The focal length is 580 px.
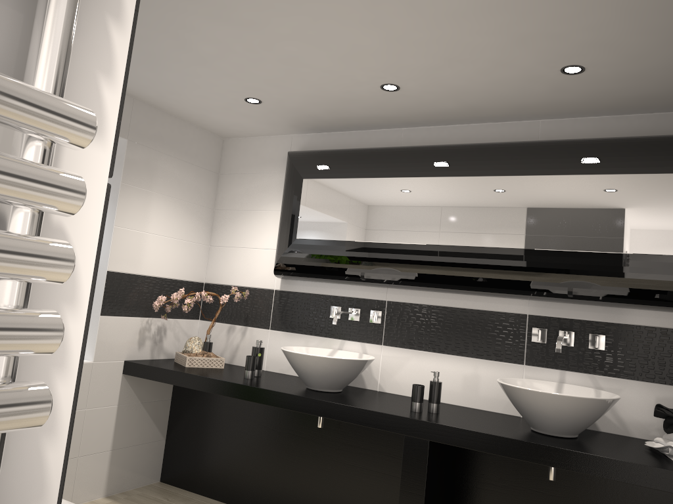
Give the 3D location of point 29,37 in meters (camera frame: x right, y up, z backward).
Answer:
(-0.17, 0.11, -0.32)

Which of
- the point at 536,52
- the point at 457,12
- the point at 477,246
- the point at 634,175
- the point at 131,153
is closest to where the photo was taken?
the point at 457,12

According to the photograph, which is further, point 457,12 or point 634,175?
point 634,175

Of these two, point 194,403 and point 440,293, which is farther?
point 194,403

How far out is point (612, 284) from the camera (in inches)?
112

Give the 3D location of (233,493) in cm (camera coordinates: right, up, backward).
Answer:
(-66, -168, -375)

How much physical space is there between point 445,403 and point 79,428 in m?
2.17

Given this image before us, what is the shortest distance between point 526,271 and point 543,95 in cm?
92

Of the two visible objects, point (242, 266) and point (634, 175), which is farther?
point (242, 266)

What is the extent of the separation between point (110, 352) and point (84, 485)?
31.5 inches

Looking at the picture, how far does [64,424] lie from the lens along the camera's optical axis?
1.13ft

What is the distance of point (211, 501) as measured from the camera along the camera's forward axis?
3773 mm

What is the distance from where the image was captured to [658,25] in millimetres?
2224

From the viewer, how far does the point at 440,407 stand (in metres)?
3.20

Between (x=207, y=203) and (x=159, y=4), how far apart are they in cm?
205

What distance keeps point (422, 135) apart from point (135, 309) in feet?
7.15

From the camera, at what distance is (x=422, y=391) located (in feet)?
9.78

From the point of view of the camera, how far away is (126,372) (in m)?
3.72

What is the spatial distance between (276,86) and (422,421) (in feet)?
6.41

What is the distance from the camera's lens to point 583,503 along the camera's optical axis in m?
2.80

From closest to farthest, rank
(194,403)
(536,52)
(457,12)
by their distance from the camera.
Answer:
(457,12)
(536,52)
(194,403)

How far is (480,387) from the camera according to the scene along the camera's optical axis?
10.8 feet

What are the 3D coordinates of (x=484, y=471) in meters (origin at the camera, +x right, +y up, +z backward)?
(0.77, -1.25, -3.04)
